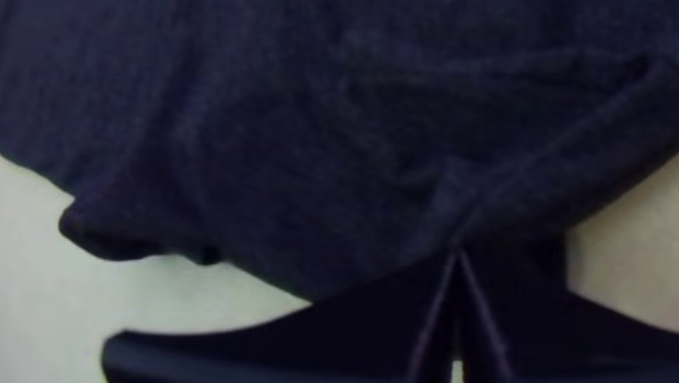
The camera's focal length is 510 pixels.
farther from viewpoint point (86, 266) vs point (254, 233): Point (86, 266)
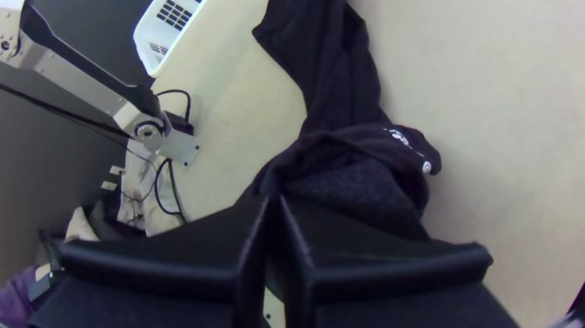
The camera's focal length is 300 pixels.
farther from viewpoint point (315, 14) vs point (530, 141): Point (315, 14)
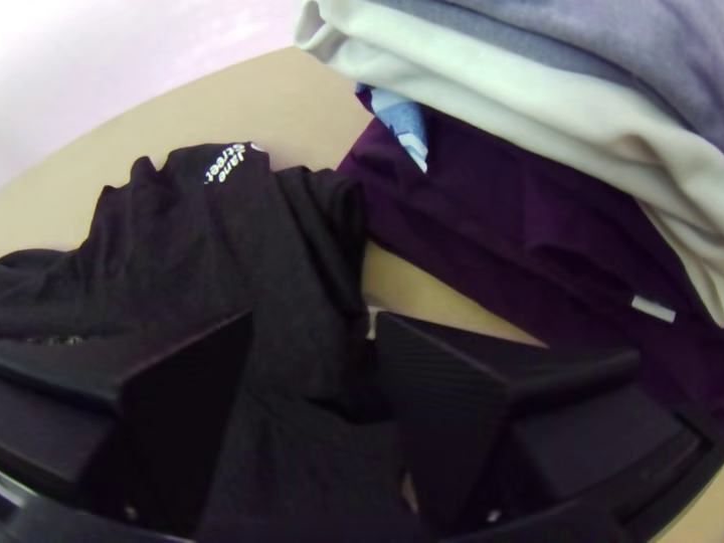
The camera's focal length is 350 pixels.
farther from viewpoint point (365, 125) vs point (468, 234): Point (365, 125)
